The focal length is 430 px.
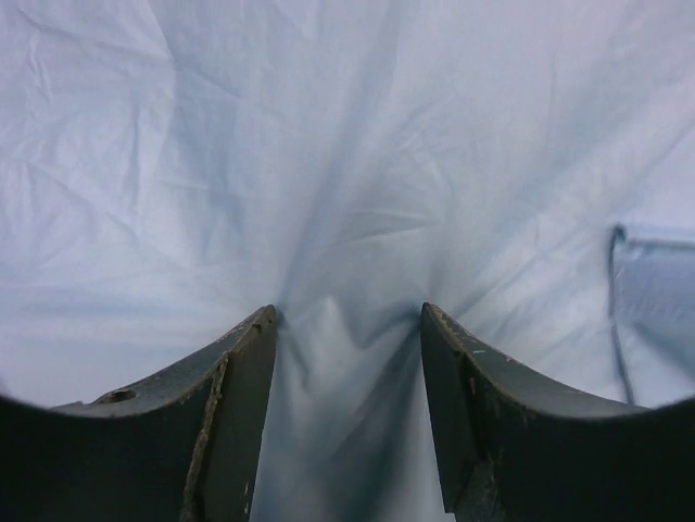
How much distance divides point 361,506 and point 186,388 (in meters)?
0.103

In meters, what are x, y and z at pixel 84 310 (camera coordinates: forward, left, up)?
(0.156, 0.100, -0.018)

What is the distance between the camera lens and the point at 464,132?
164 millimetres

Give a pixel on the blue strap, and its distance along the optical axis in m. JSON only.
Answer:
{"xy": [652, 315], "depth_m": 0.144}

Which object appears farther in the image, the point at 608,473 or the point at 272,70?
the point at 272,70

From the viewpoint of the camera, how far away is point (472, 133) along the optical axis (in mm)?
164

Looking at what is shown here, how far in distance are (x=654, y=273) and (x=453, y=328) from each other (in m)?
0.080

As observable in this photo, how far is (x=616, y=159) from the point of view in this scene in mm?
162

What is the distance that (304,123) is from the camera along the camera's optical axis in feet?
0.526

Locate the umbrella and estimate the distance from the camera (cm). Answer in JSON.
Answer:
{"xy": [348, 163], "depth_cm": 15.4}

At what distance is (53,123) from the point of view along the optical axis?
161mm

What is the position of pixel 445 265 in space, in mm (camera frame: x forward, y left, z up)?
(150, -32, -1)

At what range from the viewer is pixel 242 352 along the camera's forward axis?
0.103m

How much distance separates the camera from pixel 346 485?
152 millimetres

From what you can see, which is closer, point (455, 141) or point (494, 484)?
point (494, 484)

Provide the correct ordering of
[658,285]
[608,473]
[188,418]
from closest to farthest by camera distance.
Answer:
1. [608,473]
2. [188,418]
3. [658,285]

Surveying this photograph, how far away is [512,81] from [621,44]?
0.152 ft

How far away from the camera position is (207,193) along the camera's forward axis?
16.0 centimetres

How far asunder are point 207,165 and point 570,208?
13.8 centimetres
